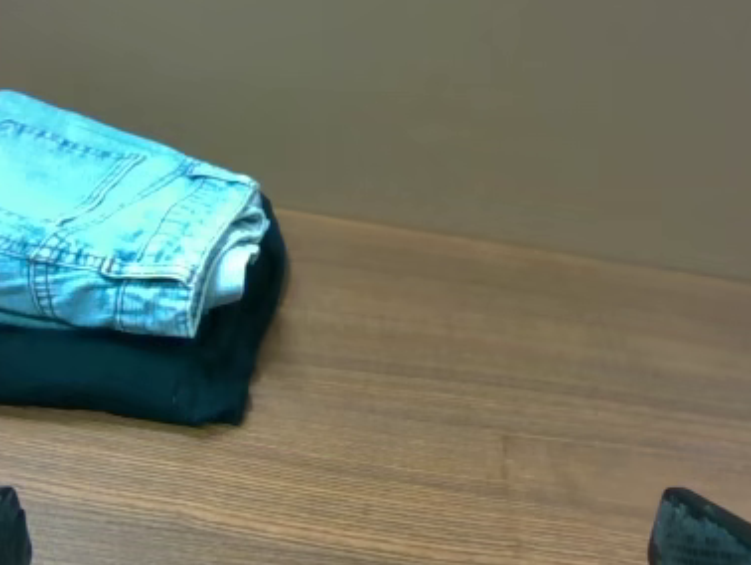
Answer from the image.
(1) How far apart are the jaw tips and the denim at (x=36, y=221), in centimeters? Roughly is fine.
Solution: 33 centimeters
(2) how far do the fingers have to go forward to get to the black garment at (x=138, y=376)
Report lengths in centimeters. Roughly is fine.
Solution: 21 centimeters
(3) How far apart sideways are the gripper tips and the black garment at (x=138, y=376), and in what direction, in centimeters? Roughly is fine.
Solution: left by 11 centimeters
